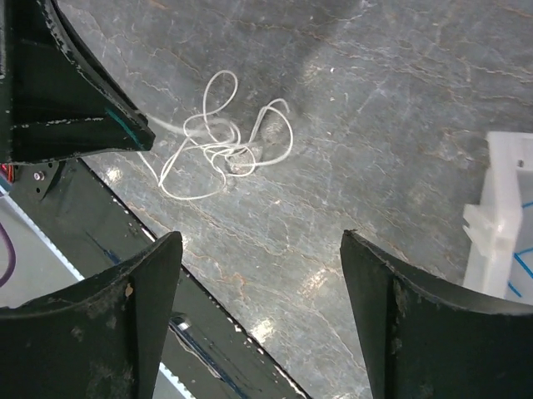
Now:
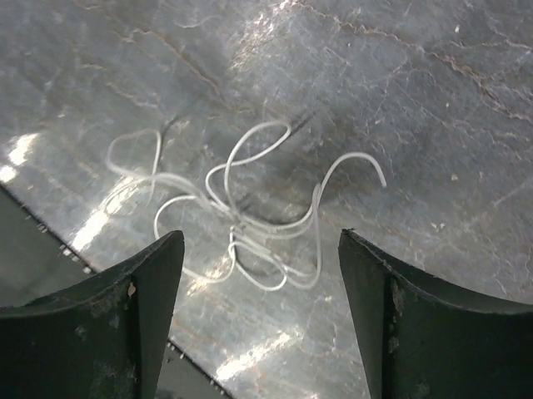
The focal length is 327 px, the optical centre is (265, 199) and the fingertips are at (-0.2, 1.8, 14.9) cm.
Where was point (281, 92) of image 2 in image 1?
[231, 68]
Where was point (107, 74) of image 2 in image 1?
[142, 76]
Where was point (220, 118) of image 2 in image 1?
[201, 89]
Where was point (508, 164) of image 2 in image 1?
[358, 84]
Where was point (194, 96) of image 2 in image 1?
[187, 79]
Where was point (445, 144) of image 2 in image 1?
[322, 80]
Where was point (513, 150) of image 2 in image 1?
[358, 75]
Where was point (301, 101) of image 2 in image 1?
[242, 71]
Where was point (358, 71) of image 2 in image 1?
[268, 48]
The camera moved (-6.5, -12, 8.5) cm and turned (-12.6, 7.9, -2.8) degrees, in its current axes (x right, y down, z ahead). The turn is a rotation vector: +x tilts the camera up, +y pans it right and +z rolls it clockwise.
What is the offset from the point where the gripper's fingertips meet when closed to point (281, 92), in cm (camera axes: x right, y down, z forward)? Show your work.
Same point in image 1: (231, 68)
Lens distortion: small
Corrected for the turn = (231, 68) rotated by (12.6, -7.9, 2.8) degrees = (186, -33)
Disparity in y = -33 - 92 = -125 px
Pixels from centre = -33 - 199 = -232 px
Depth = (focal length · move down - pixels from centre · move ahead) / disparity = (327 · (-12) - (-232) · 8.5) / (-125) = (-3924 - (-1972)) / (-125) = -1952 / (-125) = 15.6 cm
Right of the camera = (x - centre x) · depth / focal length = (281 - 265) · 15.6 / 327 = 0.8 cm
Down from the camera = (y - centre y) · depth / focal length = (92 - 199) · 15.6 / 327 = -5.1 cm
From the fingertips = (right, down, depth) - fingertips = (0.8, -5.1, 15.6) - (-0.2, 1.8, 14.9) = (1.0, -6.9, 0.7) cm
Is that point where the fingertips would close? no
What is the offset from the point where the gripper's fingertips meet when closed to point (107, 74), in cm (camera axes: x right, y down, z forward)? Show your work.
Same point in image 1: (142, 76)
Lens distortion: small
Corrected for the turn = (142, 76) rotated by (12.6, -7.9, 2.8) degrees = (77, -37)
Disparity in y = -37 - 74 = -111 px
Pixels from centre = -37 - 199 = -236 px
Depth = (focal length · move down - pixels from centre · move ahead) / disparity = (327 · (-12) - (-236) · 8.5) / (-111) = (-3924 - (-2006)) / (-111) = -1918 / (-111) = 17.3 cm
Right of the camera ≈ -8.4 cm
Down from the camera ≈ -6.7 cm
From the fingertips = (right, down, depth) - fingertips = (-8.4, -6.7, 17.3) - (-0.2, 1.8, 14.9) = (-8.2, -8.5, 2.4) cm
Is that point where the fingertips would close? no
